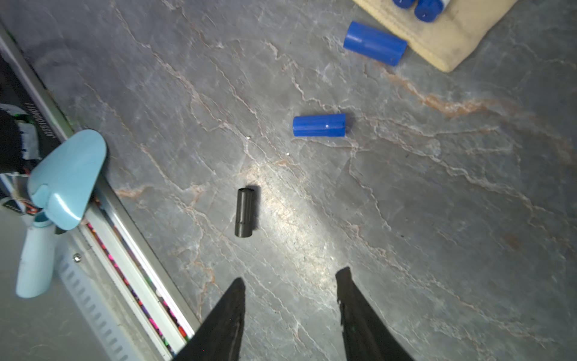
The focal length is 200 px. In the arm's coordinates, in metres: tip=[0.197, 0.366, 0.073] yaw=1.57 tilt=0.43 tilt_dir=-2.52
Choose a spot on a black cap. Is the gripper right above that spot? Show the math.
Black cap: at (244, 212)
Where the gripper would land: (311, 234)
Error right in the picture: about -0.049 m
Error up in the picture: about 0.016 m
Picture right, in the arm's axes = (cos(yaw), sin(yaw)) = (cos(1.57), sin(1.57)) = (0.001, 1.000)
Picture up, in the arm's axes = (-sin(yaw), cos(yaw)) = (-1.000, 0.001)
Move = error right * picture right + error up * picture up = -0.049 * (0.001, 1.000) + 0.016 * (-1.000, 0.001) = (-0.016, -0.049) m
Goal = tip + move = (0.197, 0.366) + (-0.016, -0.049) = (0.181, 0.317) m
Length of the move = sqrt((-0.016)^2 + (-0.049)^2) = 0.052 m
Lined up (within 0.02 m)? 0.052 >= 0.02, so no
